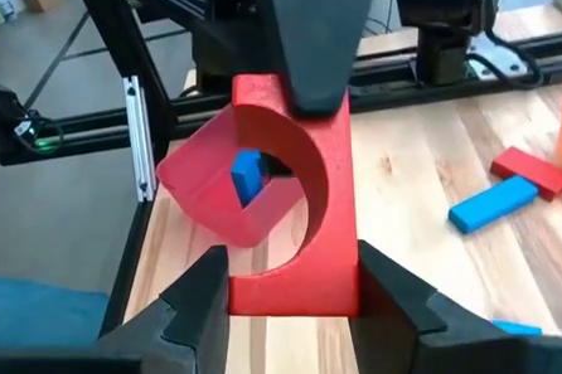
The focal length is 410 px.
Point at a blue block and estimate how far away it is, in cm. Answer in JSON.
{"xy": [512, 193], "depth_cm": 36.9}
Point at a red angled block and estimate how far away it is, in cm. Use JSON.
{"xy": [310, 287], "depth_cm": 9.0}
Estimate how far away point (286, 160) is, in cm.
11.5
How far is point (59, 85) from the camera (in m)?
2.600
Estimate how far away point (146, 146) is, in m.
0.498
